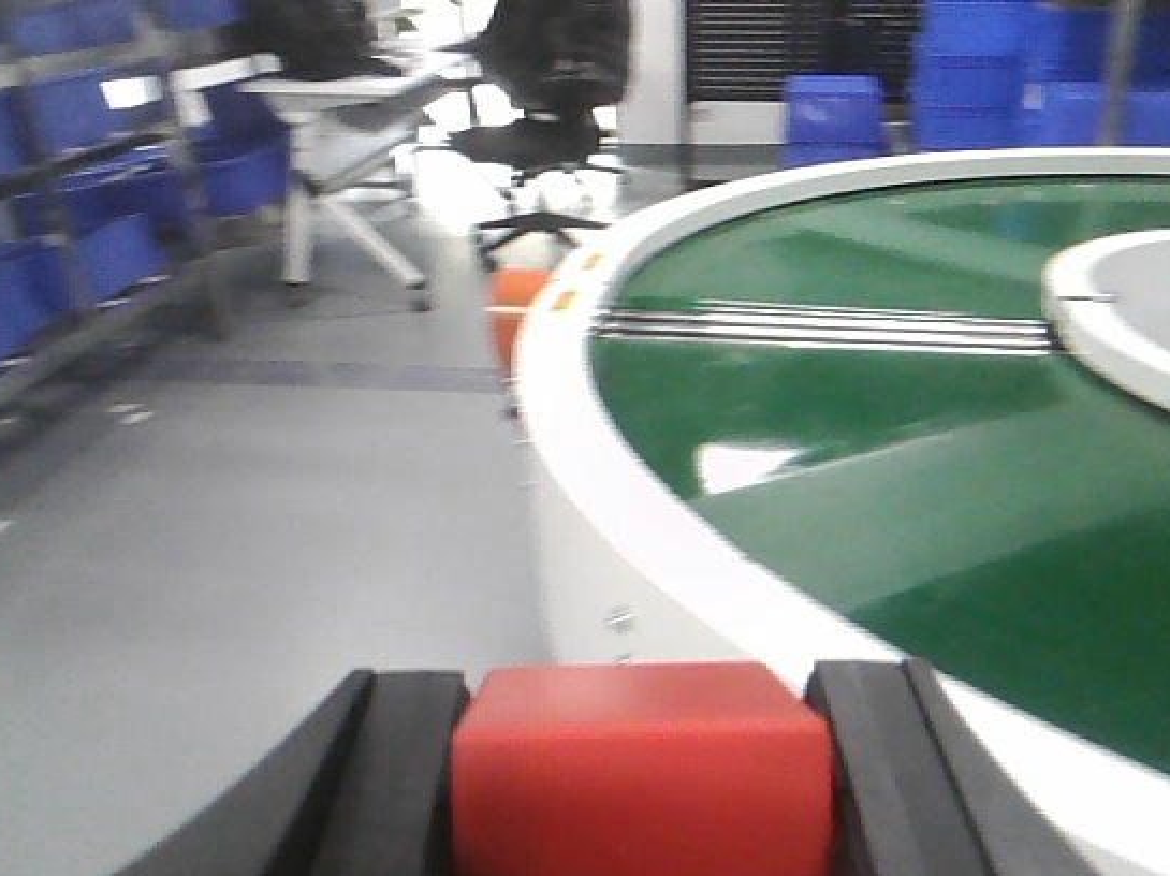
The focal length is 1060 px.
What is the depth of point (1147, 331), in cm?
133.0
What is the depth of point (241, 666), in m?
1.92
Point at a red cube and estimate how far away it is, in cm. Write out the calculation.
Position in the image: (638, 825)
Opposite edges: (454, 845), (831, 845)
Apparent size = 831 - 454 = 377 px
Physical size ~ 3.4 cm
Depth = focal length * physical size / apparent size = 1060 * 3.4 / 377 = 9.6 cm
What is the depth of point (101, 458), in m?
2.70
